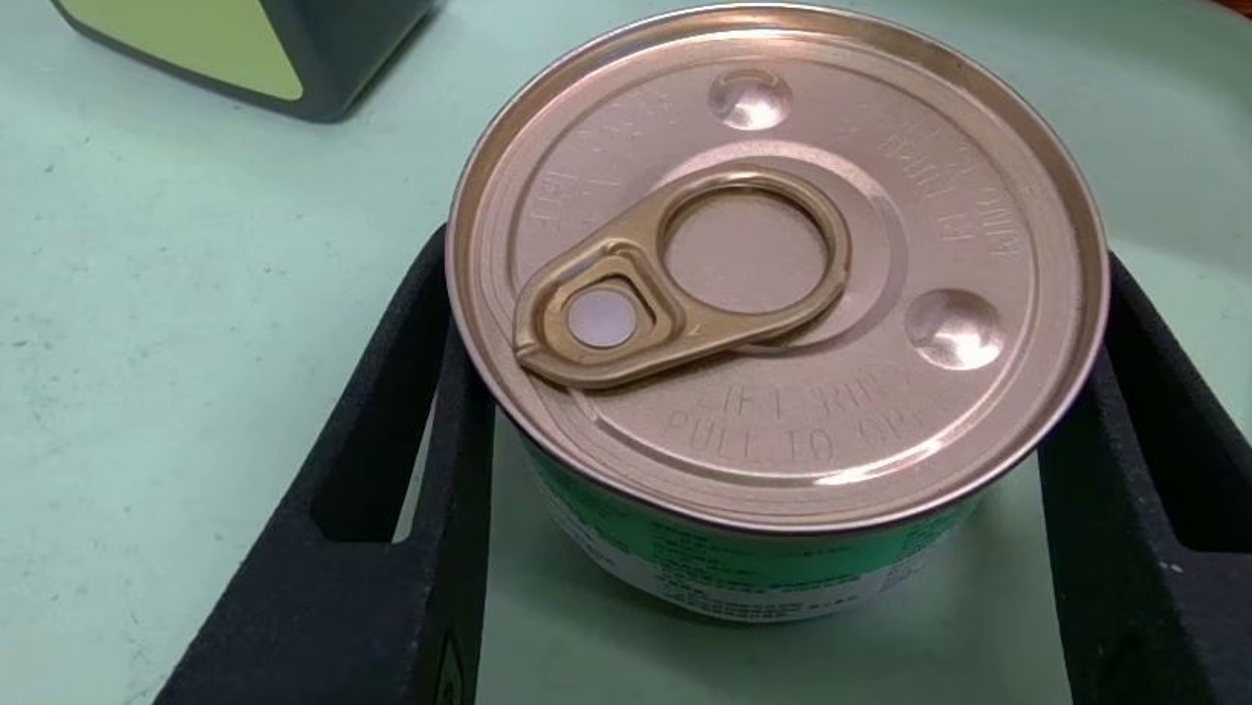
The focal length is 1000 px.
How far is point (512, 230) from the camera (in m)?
0.12
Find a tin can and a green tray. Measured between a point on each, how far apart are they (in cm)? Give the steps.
Tin can: pixel (775, 240), depth ≈ 11.4 cm
Green tray: pixel (42, 321), depth ≈ 15.8 cm
Gap in the image plane ≈ 11.3 cm
Depth gap = 15.8 - 11.4 = 4.4 cm
Total distance = sqrt(gap in the image plane^2 + depth gap^2) = sqrt(11.3^2 + 4.4^2) = 12.1 cm
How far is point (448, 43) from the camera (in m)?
0.19
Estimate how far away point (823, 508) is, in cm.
9.7
